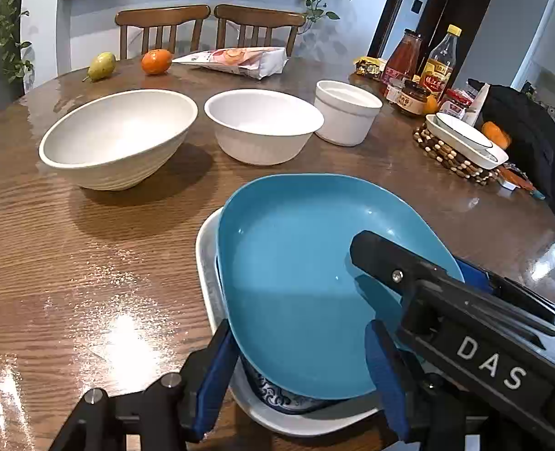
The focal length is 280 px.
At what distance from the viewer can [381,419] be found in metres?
0.12

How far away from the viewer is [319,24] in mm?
1260

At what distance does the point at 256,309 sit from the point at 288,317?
0.02m

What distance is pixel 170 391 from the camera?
0.226ft

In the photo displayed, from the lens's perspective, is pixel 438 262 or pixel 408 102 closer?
pixel 438 262

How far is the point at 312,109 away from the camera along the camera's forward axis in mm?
271

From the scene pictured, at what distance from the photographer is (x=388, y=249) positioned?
11.2 cm

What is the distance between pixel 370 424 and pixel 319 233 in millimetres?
117

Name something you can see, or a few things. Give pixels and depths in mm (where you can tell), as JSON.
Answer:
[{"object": "ribbed white bowl", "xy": [263, 132]}, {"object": "white ramekin", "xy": [347, 112], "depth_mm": 284}, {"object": "white patterned plate", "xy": [208, 276], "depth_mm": 143}, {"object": "large cream bowl", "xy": [119, 139], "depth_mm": 240}, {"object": "round wooden table", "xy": [55, 254]}, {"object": "blue plate", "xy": [306, 276], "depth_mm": 150}]

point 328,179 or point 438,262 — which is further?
point 328,179

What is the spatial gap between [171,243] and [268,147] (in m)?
0.11

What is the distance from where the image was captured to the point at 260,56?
1.410 ft

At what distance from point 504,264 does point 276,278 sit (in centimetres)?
26.1

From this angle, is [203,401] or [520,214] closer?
[203,401]

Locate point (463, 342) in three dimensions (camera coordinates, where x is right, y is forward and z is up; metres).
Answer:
(0.045, 0.053, -0.028)

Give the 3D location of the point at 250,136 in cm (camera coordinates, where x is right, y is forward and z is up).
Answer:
(-2.3, 21.7, 7.1)

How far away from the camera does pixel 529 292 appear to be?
0.10 metres

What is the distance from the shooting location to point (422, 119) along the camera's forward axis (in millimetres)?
509
